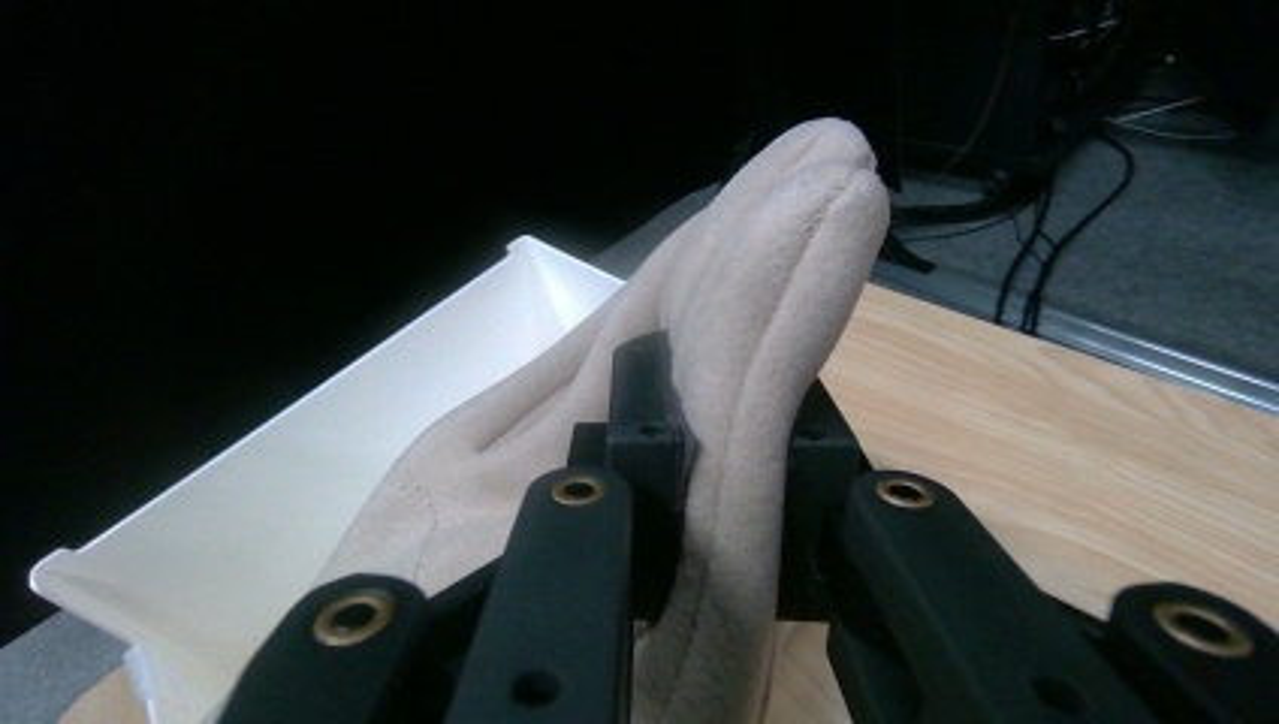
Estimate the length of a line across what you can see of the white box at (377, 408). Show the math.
Physical size: about 28.9 cm
Edges: (124, 639), (553, 250)
Apparent size = sqrt((553 - 124)^2 + (639 - 250)^2) = 579 px
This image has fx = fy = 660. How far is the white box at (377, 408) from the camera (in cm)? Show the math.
Distance from the camera = focal length * physical size / apparent size = 660 * 28.9 / 579 = 32.9 cm
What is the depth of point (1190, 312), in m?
1.138
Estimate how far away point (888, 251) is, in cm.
144.9
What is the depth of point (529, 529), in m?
0.065
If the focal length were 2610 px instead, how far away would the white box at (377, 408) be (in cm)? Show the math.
Distance from the camera = focal length * physical size / apparent size = 2610 * 28.9 / 579 = 130.3 cm
